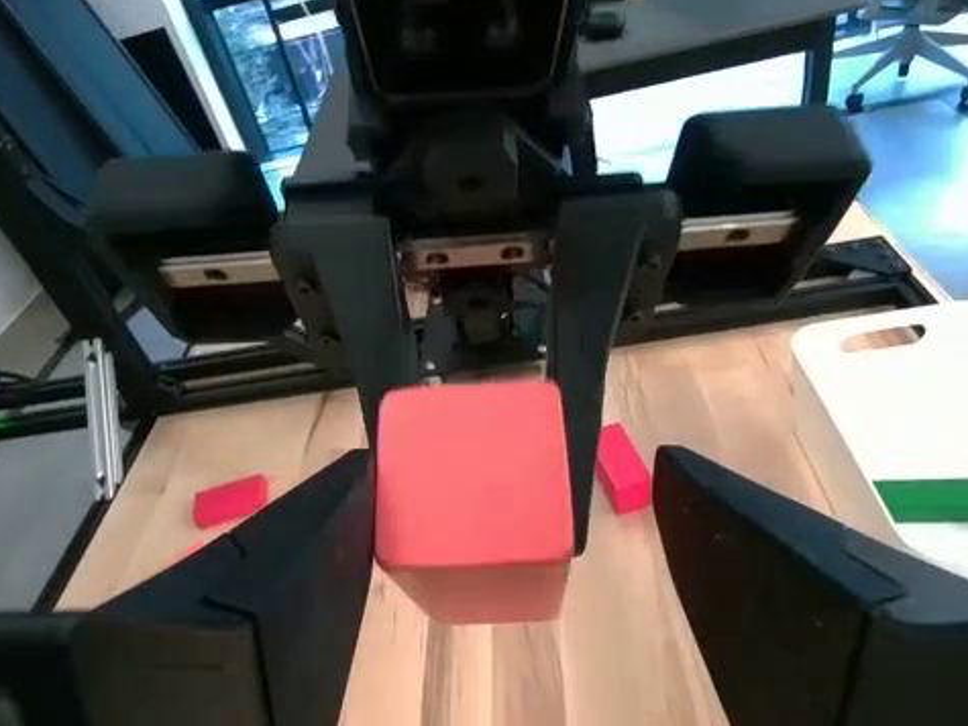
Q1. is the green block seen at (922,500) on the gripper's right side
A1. Yes.

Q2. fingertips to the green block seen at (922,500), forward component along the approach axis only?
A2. 27.0 centimeters.

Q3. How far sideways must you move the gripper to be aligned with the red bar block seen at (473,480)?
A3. Left by 0.8 centimeters.

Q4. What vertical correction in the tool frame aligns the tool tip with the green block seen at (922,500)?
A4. Down by 17.7 centimeters.

